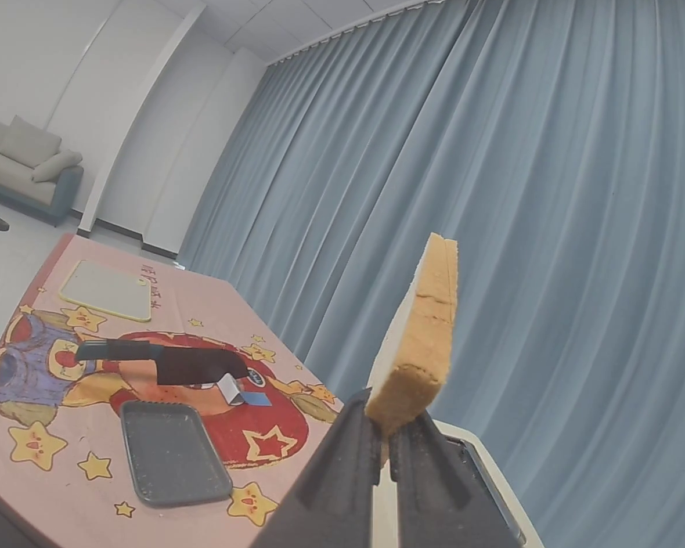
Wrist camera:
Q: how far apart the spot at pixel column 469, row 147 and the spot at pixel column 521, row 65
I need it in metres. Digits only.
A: 0.45
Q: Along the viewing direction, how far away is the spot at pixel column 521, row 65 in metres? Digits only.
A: 0.96
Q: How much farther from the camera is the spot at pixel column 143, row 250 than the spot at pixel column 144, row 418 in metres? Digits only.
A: 3.11
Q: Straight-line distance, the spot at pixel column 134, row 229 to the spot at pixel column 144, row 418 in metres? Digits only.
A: 3.99
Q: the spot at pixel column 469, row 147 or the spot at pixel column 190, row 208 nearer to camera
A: spot at pixel column 469, row 147
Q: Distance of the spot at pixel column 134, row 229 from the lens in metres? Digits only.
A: 3.45
